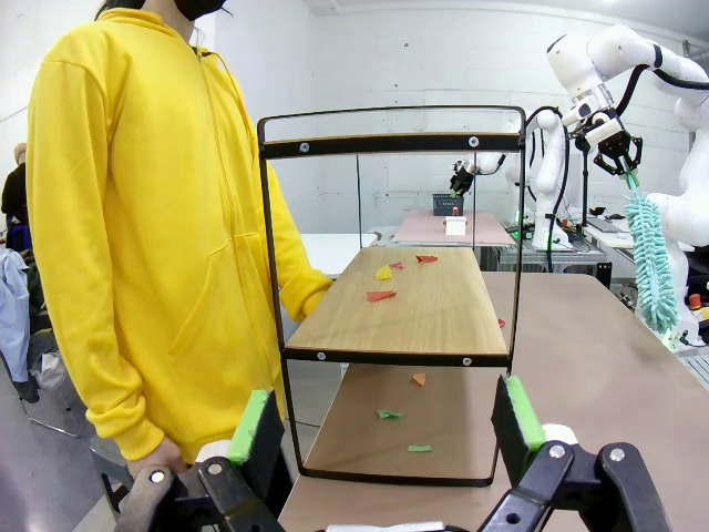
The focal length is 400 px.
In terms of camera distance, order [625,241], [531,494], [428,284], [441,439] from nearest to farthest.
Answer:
[531,494] < [441,439] < [428,284] < [625,241]

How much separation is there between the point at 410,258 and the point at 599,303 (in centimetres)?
53.5

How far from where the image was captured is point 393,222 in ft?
11.949

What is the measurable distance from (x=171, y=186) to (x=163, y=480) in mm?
395

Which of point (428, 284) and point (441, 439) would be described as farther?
point (428, 284)

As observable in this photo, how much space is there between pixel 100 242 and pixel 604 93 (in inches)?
35.11

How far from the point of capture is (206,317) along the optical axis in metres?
0.469

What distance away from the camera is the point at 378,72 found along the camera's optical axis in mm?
3267

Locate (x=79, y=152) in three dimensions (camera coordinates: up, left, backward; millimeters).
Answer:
(119, 274, -320)

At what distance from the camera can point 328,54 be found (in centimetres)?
327.5

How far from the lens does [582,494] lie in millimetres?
82

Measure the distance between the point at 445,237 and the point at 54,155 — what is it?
175.9cm

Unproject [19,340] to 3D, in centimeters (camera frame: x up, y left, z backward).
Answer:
(-27.9, 136.8, -120.3)

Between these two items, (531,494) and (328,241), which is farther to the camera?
(328,241)

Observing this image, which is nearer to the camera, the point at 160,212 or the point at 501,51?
the point at 160,212

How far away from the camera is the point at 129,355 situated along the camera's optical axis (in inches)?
16.55

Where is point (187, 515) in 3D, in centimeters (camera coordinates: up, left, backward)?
(-6.5, 4.4, -8.6)

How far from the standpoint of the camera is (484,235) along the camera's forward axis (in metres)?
2.019

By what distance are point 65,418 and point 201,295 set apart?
1.803 metres

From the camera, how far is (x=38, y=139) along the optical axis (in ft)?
0.959

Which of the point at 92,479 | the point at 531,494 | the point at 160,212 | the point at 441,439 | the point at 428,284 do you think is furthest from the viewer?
the point at 92,479

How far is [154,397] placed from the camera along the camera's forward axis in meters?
0.440

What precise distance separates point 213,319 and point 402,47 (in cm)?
342.6
